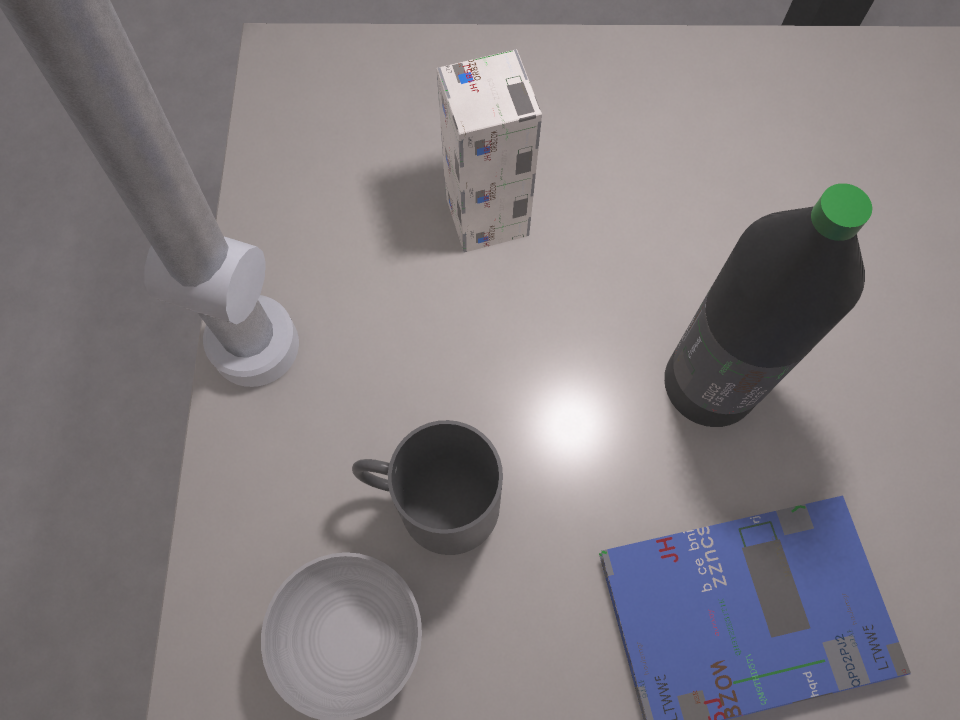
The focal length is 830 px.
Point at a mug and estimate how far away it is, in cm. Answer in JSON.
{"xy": [442, 485], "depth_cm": 74.4}
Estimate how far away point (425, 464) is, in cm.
74.5
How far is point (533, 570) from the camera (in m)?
0.72
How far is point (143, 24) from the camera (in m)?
2.11
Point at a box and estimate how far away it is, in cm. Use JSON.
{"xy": [489, 147], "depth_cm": 68.0}
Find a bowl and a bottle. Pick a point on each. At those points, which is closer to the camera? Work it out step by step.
Bowl: at (341, 636), depth ≈ 69.8 cm
Bottle: at (770, 307), depth ≈ 55.0 cm
Comparison: 55.0 < 69.8
Answer: bottle
